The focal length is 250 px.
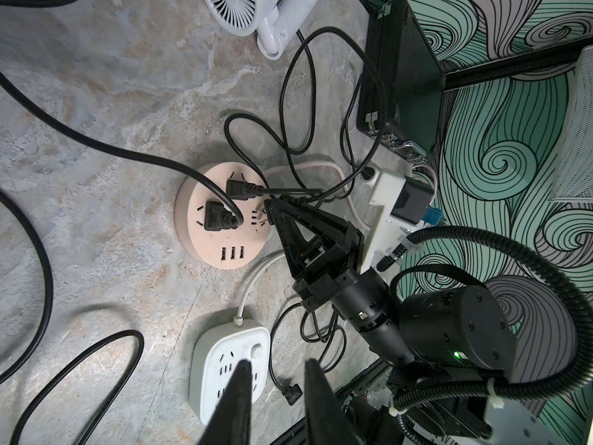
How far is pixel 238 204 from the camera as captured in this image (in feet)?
0.869

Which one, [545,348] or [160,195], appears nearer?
[160,195]

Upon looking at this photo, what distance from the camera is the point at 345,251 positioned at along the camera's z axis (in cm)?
23.9

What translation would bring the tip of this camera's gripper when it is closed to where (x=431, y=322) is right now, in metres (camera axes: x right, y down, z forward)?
(0.115, 0.023, 0.114)

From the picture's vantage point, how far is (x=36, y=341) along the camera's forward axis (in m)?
0.162

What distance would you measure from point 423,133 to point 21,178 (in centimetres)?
65.1

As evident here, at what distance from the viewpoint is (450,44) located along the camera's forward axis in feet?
2.023

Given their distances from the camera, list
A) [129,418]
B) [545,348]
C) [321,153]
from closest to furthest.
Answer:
[129,418]
[321,153]
[545,348]

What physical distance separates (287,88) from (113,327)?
1.074ft

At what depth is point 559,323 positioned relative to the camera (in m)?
0.592

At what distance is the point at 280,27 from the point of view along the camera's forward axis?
27.5 cm

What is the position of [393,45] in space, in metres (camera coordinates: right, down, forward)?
(0.163, -0.281, 0.444)

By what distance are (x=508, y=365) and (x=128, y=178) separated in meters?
0.337

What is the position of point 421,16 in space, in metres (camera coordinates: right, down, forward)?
(0.256, -0.397, 0.544)

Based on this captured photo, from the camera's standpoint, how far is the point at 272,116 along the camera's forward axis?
32.6 centimetres

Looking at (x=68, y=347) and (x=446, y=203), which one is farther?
(x=446, y=203)

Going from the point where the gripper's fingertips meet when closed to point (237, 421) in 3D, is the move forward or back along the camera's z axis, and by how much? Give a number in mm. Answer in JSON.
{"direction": "back", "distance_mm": 31}

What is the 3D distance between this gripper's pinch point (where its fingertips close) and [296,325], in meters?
0.335

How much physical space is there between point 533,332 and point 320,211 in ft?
2.213

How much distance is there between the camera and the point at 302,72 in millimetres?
360

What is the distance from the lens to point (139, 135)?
0.214 m

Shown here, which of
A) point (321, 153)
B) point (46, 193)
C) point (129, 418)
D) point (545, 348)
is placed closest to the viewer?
point (46, 193)

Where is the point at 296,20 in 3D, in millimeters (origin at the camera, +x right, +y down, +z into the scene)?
(-1, -219, 295)

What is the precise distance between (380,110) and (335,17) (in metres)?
0.154

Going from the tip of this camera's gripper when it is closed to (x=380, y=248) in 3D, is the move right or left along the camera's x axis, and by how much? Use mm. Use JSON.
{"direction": "right", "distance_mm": 88}

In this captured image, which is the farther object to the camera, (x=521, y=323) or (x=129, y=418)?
(x=521, y=323)

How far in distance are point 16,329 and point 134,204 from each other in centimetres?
11.6
